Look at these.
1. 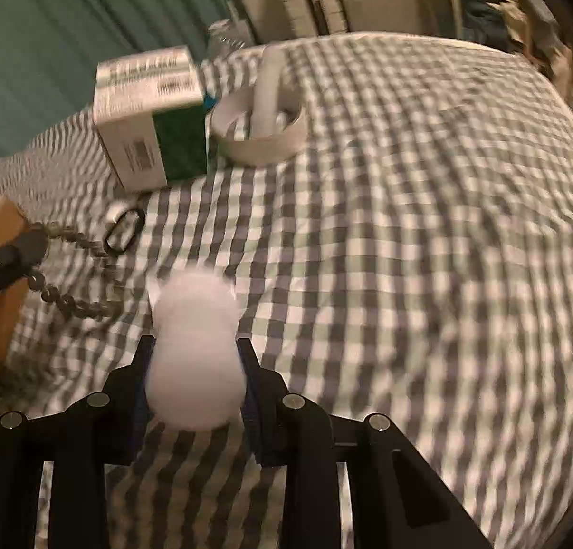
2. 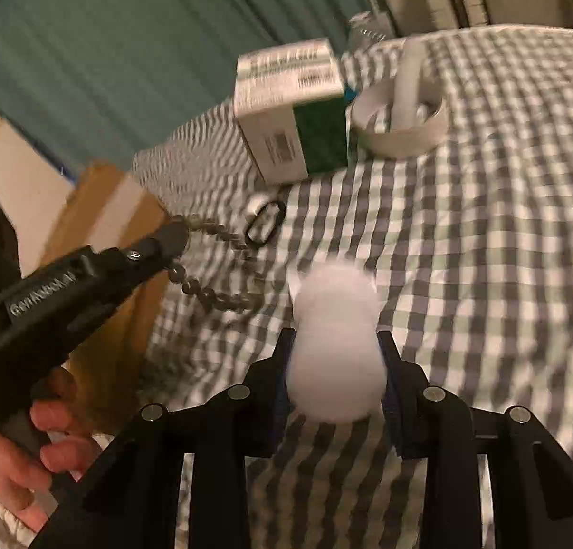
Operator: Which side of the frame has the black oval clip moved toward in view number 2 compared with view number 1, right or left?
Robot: right
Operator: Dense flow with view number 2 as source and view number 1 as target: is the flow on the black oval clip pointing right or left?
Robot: left
